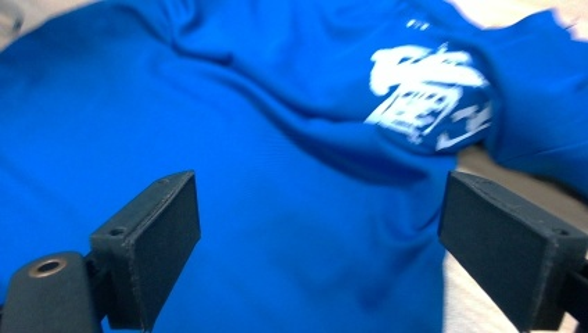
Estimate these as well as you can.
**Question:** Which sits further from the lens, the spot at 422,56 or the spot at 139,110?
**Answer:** the spot at 139,110

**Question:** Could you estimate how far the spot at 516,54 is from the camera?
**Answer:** around 13.4 cm

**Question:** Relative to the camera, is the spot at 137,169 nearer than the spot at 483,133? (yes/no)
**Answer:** no

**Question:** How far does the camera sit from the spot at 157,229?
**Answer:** around 6.9 cm

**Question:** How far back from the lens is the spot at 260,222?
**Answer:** around 13.9 cm

